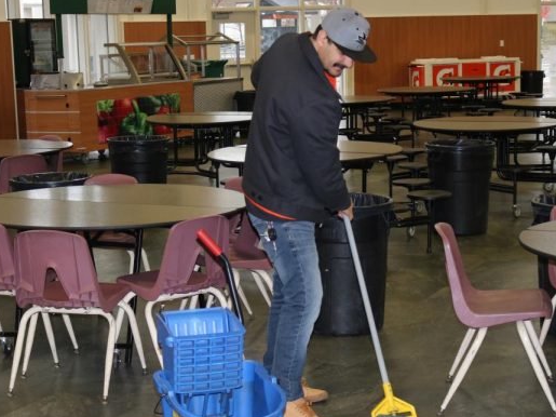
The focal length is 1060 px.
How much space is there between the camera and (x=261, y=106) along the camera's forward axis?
412cm

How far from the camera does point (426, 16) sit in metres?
22.7

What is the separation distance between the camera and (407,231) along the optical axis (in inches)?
350

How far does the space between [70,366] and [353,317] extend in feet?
5.04

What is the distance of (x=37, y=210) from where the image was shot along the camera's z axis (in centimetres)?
556

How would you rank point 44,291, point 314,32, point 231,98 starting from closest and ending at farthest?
1. point 314,32
2. point 44,291
3. point 231,98

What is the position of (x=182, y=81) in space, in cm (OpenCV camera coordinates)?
(-140, -187, 1570)

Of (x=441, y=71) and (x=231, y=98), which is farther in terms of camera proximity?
(x=441, y=71)

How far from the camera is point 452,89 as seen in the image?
16683mm

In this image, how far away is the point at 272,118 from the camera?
406cm

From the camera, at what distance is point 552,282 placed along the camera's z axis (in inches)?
197

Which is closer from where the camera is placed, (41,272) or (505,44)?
(41,272)

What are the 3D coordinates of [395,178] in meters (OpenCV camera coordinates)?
(1.05, -0.27, 9.54)

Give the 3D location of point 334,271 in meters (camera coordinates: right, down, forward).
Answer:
(0.30, 0.34, 5.71)

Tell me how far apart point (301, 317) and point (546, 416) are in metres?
1.21

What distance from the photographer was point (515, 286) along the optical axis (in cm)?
700

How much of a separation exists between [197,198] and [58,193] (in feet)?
2.84

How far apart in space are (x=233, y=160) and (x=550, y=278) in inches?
132

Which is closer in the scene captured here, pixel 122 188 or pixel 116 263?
pixel 122 188

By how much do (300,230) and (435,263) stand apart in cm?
379

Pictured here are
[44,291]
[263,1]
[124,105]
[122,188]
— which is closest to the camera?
[44,291]

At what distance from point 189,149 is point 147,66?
1415 mm

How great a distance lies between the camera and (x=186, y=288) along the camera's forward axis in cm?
504
